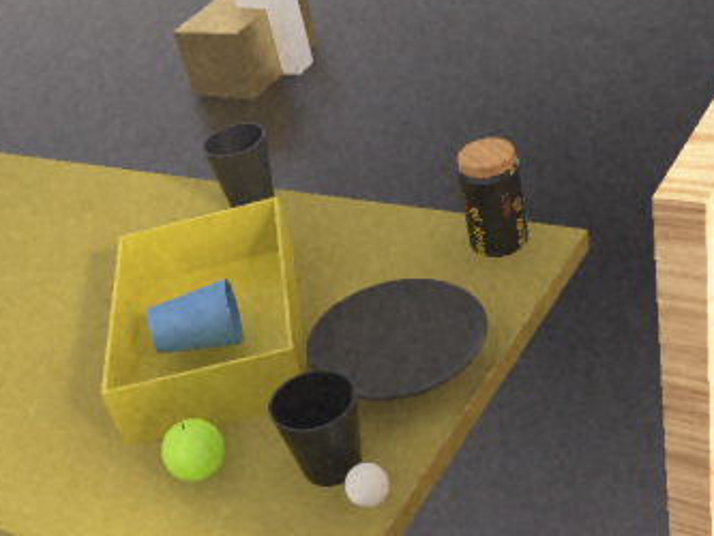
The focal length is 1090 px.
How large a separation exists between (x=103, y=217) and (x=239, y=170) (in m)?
0.25

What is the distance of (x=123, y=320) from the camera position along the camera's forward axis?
122.3cm

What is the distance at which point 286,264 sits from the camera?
1.22 meters

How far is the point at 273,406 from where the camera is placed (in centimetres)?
99.9

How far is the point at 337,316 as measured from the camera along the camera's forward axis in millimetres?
1179

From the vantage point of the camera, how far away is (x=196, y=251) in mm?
1346

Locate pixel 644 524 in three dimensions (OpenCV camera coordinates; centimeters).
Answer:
(44.9, 40.3, 171.4)

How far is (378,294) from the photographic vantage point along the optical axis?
3.921ft

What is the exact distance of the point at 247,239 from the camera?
1.34 meters

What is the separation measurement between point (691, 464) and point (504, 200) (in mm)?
729

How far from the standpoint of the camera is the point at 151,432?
1113 millimetres

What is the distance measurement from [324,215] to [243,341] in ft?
0.84

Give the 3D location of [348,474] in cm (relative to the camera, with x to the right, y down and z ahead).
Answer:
(-0.8, 18.7, 97.6)

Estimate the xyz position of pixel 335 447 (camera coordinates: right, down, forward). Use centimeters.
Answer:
(-2.0, 16.2, 97.8)

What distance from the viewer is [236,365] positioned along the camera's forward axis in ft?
3.53
